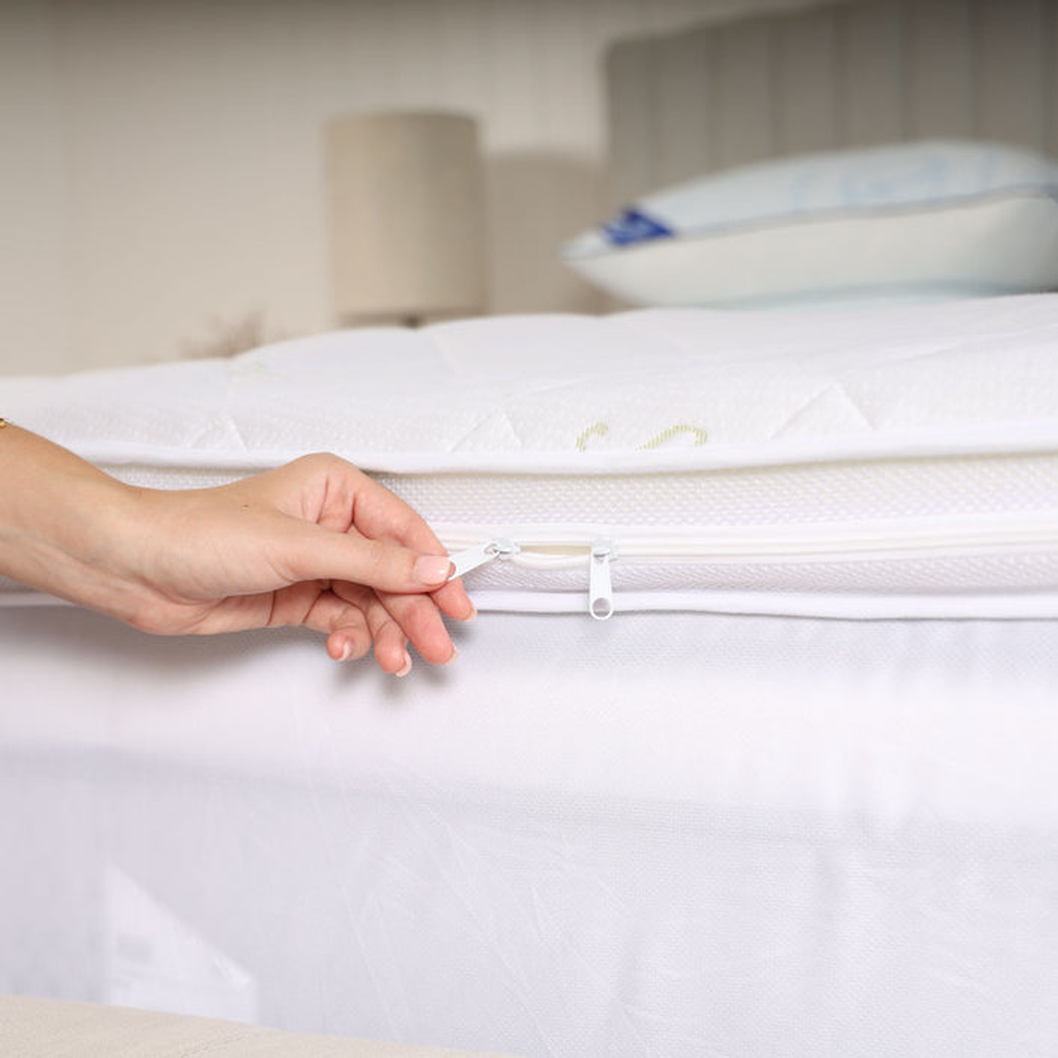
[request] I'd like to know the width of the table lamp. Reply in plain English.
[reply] I'd estimate 0.6 ft.
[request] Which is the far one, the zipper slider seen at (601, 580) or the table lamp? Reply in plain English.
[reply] The table lamp sits farther back.
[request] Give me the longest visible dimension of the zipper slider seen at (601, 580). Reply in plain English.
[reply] Approximately 0.1 ft.
